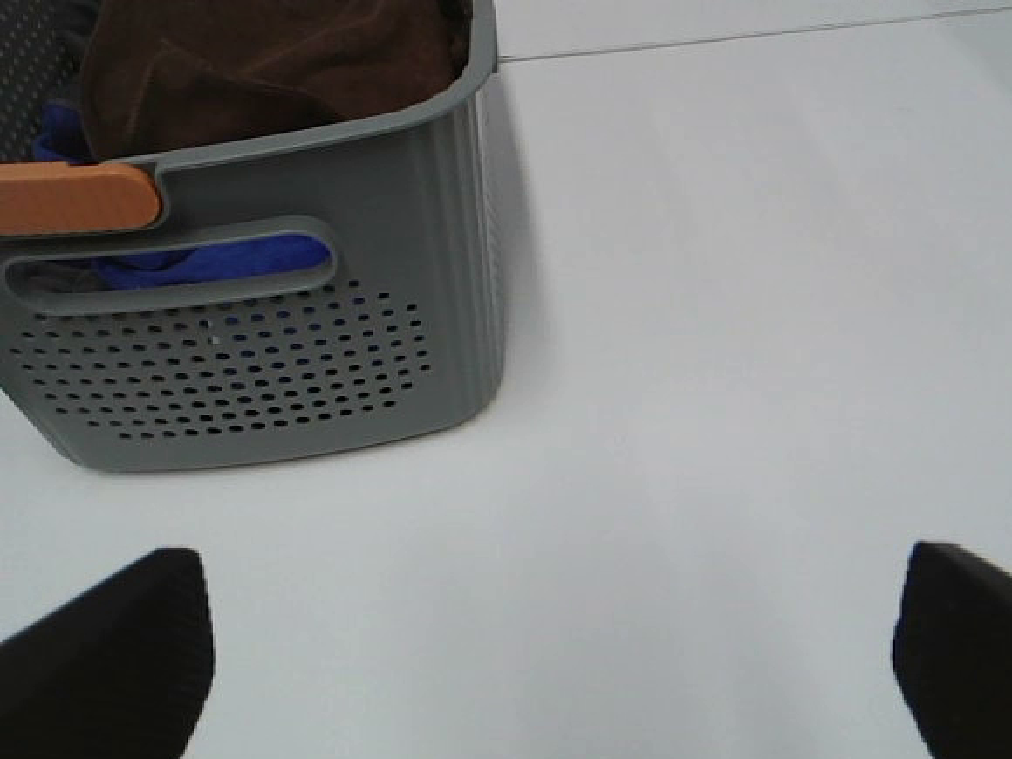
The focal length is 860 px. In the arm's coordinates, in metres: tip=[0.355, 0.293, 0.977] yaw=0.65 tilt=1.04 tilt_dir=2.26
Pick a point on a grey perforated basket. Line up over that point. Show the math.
Grey perforated basket: at (264, 349)
Going straight down, the gripper lands: below the picture
Offset right in the picture ≈ -0.130 m
Offset up in the picture ≈ 0.192 m
Picture right, in the arm's axes = (cos(yaw), sin(yaw)) = (cos(0.65), sin(0.65)) = (0.796, 0.605)
Picture up, in the arm's axes = (-sin(yaw), cos(yaw)) = (-0.605, 0.796)
Move = offset right × picture right + offset up × picture up = -0.130 × (0.796, 0.605) + 0.192 × (-0.605, 0.796) = (-0.220, 0.074) m
Target = tip + move = (0.355, 0.293) + (-0.220, 0.074) = (0.135, 0.367) m
Distance to move = √((-0.220)² + 0.074²) = 0.232 m
Lined up to begin with (within 0.02 m)? 0.232 ≥ 0.02, so no
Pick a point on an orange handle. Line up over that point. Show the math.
Orange handle: at (79, 196)
Going straight down, the gripper lands: below the picture
Offset right in the picture ≈ -0.162 m
Offset up in the picture ≈ 0.181 m
Picture right, in the arm's axes = (cos(yaw), sin(yaw)) = (cos(0.65), sin(0.65)) = (0.796, 0.605)
Picture up, in the arm's axes = (-sin(yaw), cos(yaw)) = (-0.605, 0.796)
Move = offset right × picture right + offset up × picture up = -0.162 × (0.796, 0.605) + 0.181 × (-0.605, 0.796) = (-0.238, 0.046) m
Target = tip + move = (0.355, 0.293) + (-0.238, 0.046) = (0.117, 0.339) m
Distance to move = √((-0.238)² + 0.046²) = 0.242 m
Lined up to begin with (within 0.02 m)? 0.242 ≥ 0.02, so no
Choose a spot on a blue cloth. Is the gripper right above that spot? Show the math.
Blue cloth: at (194, 266)
Going straight down, the gripper lands: below the picture
Offset right in the picture ≈ -0.145 m
Offset up in the picture ≈ 0.197 m
Picture right, in the arm's axes = (cos(yaw), sin(yaw)) = (cos(0.65), sin(0.65)) = (0.796, 0.605)
Picture up, in the arm's axes = (-sin(yaw), cos(yaw)) = (-0.605, 0.796)
Move = offset right × picture right + offset up × picture up = -0.145 × (0.796, 0.605) + 0.197 × (-0.605, 0.796) = (-0.235, 0.069) m
Target = tip + move = (0.355, 0.293) + (-0.235, 0.069) = (0.120, 0.362) m
Distance to move = √((-0.235)² + 0.069²) = 0.245 m
Lined up (within 0.02 m)? 0.245 ≥ 0.02, so no
